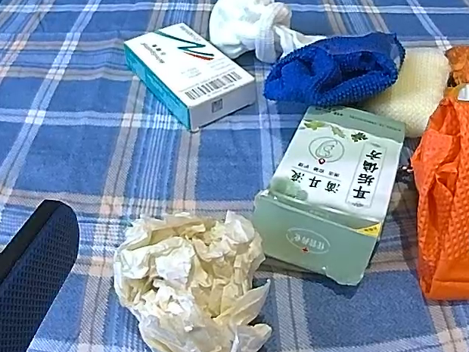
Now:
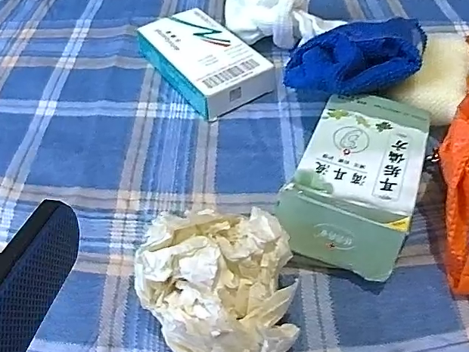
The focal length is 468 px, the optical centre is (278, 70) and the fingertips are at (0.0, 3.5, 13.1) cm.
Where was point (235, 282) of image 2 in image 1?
[208, 281]
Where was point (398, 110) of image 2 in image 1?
[373, 122]
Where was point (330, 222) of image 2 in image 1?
[304, 227]
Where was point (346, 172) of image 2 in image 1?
[320, 180]
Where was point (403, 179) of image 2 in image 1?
[376, 188]
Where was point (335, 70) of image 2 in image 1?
[312, 82]
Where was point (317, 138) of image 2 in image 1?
[293, 148]
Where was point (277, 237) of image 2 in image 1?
[250, 239]
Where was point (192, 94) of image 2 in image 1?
[175, 105]
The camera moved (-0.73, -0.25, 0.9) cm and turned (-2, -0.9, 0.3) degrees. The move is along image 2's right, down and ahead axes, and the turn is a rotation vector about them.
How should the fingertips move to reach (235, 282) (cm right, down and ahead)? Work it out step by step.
In image 1: (208, 281)
Lens distortion: noticeable, but triangulation still works here
Corrected for the turn = (208, 281) rotated by (2, 0.9, -0.3) degrees = (218, 262)
Disparity in y = 262 − 282 = -20 px
Pixels from centre = 262 − 70 = 192 px
Depth = (focal length × move down − pixels from centre × move ahead) ÷ disparity = (468 × (-0.25) − 192 × 0.9) ÷ (-20) = (-117 − 172.8) ÷ (-20) = -289.8 ÷ (-20) = 14.5 cm
Right of the camera ≈ -1.5 cm
Down from the camera ≈ 7.1 cm
From the fingertips = (right, down, depth) − fingertips = (-1.5, 7.1, 14.5) − (0.0, 3.5, 13.1) = (-1.5, 3.6, 1.4) cm
Would closing now pinch that exact spot? no
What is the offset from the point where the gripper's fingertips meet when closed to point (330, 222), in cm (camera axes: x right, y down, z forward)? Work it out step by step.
In image 1: (304, 227)
Lens distortion: too large to triangulate
Depth by eye ≈ 18.6 cm
Right of the camera ≈ 2.2 cm
Down from the camera ≈ 6.3 cm
From the fingertips = (right, down, depth) − fingertips = (2.2, 6.3, 18.6) − (0.0, 3.5, 13.1) = (2.2, 2.8, 5.5) cm
Would closing now pinch that exact spot? no
